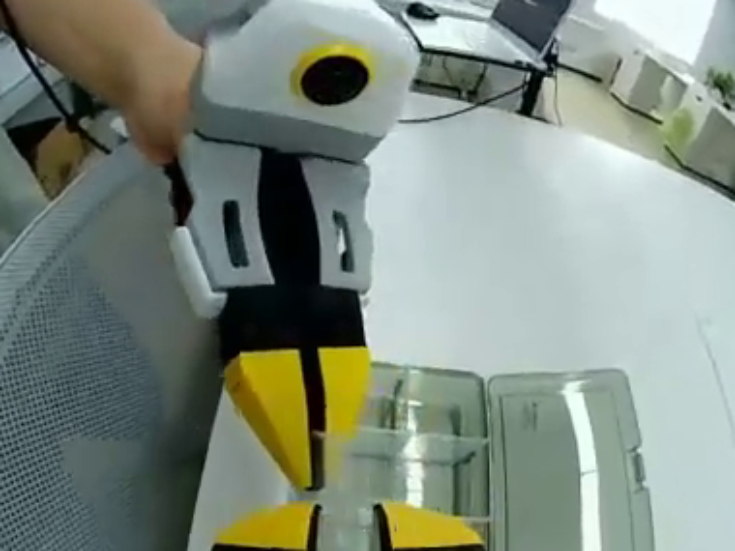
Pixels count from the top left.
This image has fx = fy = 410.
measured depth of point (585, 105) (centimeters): 318.3
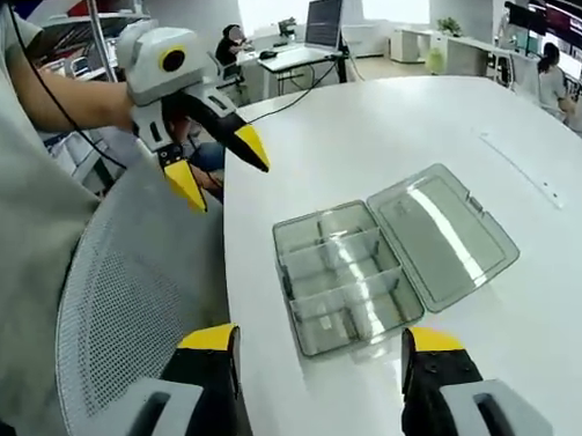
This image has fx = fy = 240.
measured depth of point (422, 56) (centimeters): 332.0
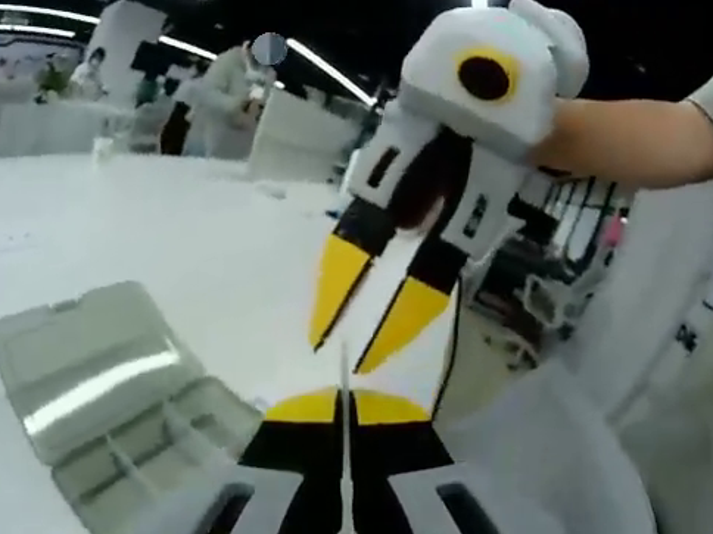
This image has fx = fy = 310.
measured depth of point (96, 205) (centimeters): 46.9
